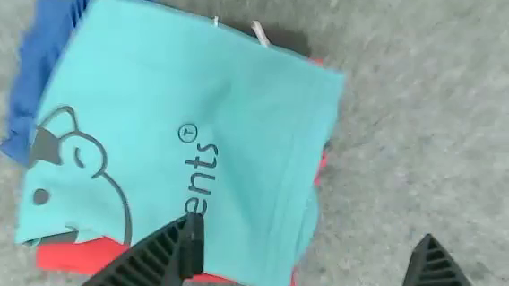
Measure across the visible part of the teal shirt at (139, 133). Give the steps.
Actual size: about 15.9 cm
Endpoints: (38, 112), (317, 170)
Apparent size = sqrt((317 - 38)^2 + (170 - 112)^2) = 285 px
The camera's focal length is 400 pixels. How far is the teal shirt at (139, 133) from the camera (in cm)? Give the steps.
Depth = focal length * actual size / apparent size = 400 * 15.9 / 285 = 22.3 cm
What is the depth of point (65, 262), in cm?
23.2
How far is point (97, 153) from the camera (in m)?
0.22
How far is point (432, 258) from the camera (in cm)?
10.6
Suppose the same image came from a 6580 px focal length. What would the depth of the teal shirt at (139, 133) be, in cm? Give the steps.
Depth = focal length * actual size / apparent size = 6580 * 15.9 / 285 = 367.1 cm
